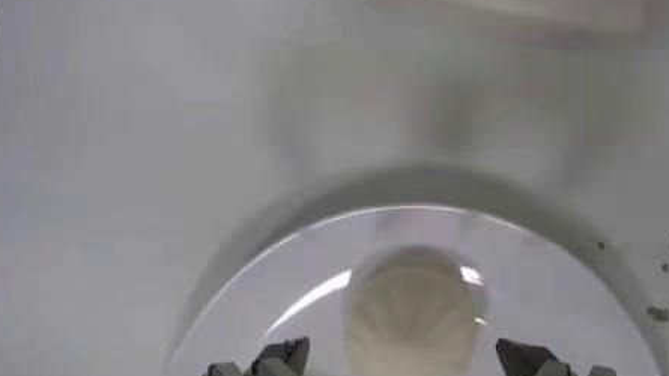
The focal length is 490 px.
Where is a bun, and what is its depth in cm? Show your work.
Pixel: (414, 315)
Opposite edges: (343, 318), (483, 318)
Size in pixels = 483 - 343 = 140 px
True size ≈ 8.8 cm
Depth = focal length × true size / size in pixels = 490 × 8.8 / 140 = 30.8 cm
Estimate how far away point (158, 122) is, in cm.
31.6
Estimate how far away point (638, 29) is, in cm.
31.3
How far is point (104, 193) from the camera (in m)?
0.317
